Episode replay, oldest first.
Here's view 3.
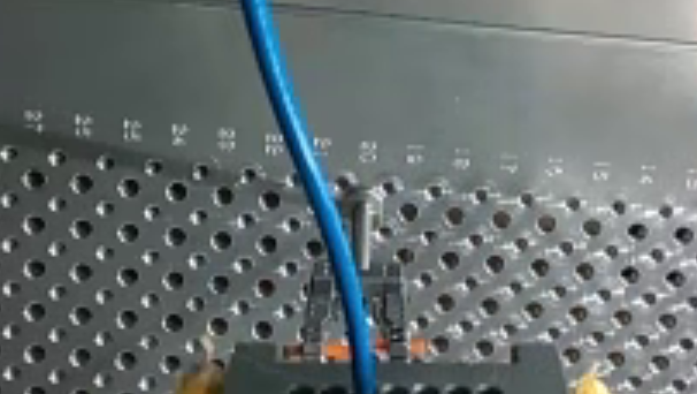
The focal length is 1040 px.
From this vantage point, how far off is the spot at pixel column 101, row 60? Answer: I'd estimate 17.1 inches.
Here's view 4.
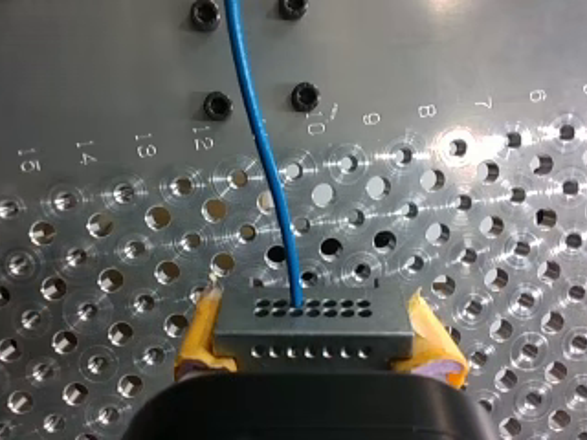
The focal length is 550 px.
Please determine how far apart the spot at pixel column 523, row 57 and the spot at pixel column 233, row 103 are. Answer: Roughly 4.1 inches in a straight line.
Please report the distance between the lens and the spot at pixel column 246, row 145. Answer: About 7.7 inches.
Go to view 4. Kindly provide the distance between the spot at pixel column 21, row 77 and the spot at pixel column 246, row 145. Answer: 3.1 inches
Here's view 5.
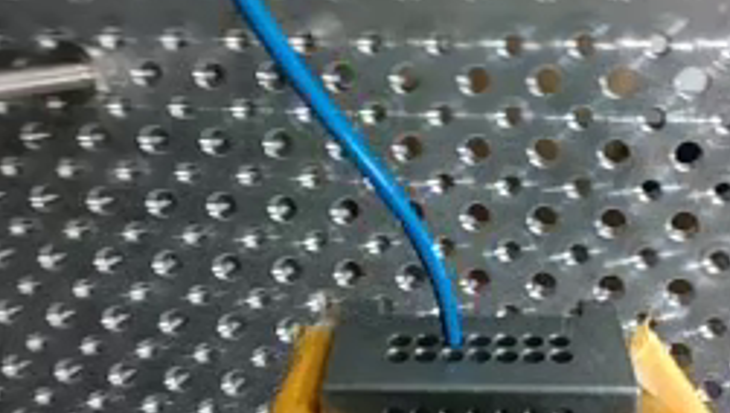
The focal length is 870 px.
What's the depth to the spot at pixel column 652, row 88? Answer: About 9.2 inches from the camera.
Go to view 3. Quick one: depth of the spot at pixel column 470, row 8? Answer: I'd estimate 16.8 inches.
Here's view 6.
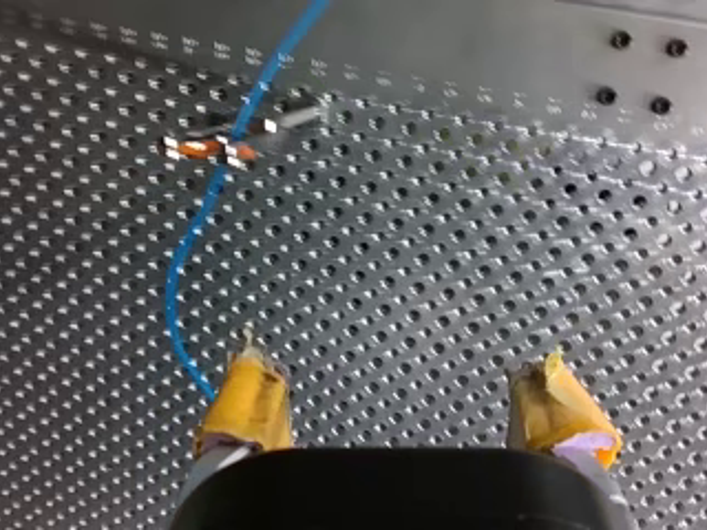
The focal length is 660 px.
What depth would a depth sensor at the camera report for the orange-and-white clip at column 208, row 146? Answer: Close to 10.3 inches.
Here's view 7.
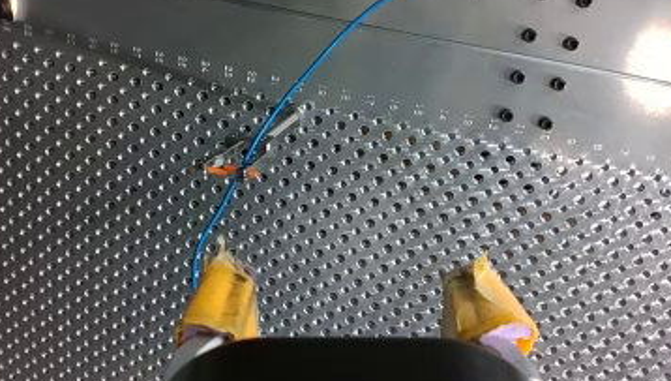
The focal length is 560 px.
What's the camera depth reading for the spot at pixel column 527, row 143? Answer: The camera is 17.5 inches from the spot at pixel column 527, row 143.
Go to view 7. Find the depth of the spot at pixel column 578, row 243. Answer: I'd say 18.3 inches.
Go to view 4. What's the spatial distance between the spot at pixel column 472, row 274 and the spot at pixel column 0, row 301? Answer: roughly 6.8 inches
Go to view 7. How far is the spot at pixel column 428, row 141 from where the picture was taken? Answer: 18.1 inches or so.
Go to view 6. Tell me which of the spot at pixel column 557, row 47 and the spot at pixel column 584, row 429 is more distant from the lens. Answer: The spot at pixel column 557, row 47 is farther.
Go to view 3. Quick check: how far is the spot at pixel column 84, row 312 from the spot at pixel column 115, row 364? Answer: About 1.1 inches apart.
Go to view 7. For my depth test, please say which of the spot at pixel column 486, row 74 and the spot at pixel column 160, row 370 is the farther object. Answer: I'd go with the spot at pixel column 160, row 370.
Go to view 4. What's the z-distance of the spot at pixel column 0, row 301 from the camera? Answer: That's 7.9 inches.
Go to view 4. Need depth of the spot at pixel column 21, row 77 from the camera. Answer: About 7.5 inches.
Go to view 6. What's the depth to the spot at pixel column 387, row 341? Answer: The spot at pixel column 387, row 341 sits about 17.7 inches away.
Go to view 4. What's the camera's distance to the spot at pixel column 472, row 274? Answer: The depth is 8.1 inches.
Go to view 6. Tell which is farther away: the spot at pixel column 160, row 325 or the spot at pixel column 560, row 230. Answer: The spot at pixel column 160, row 325, I'd say.
